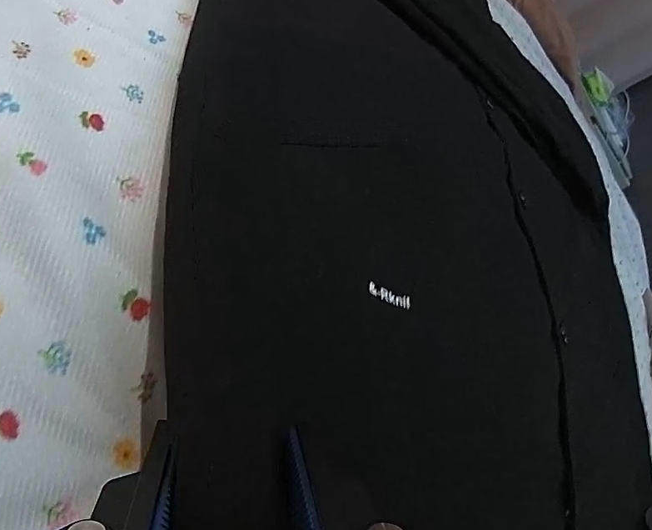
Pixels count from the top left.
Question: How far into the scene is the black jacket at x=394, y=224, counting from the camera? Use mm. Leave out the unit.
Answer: 213

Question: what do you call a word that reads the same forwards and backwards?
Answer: it's called a palindrome.

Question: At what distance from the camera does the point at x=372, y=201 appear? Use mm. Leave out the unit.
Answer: 208

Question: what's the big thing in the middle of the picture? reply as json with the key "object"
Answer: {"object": "black buttoned garment"}

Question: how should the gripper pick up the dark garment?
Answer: gently pinch a fold of fabric

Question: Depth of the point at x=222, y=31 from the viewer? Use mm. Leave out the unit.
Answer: 189

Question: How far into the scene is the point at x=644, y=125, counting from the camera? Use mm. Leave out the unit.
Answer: 1843

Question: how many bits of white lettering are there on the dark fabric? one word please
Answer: one

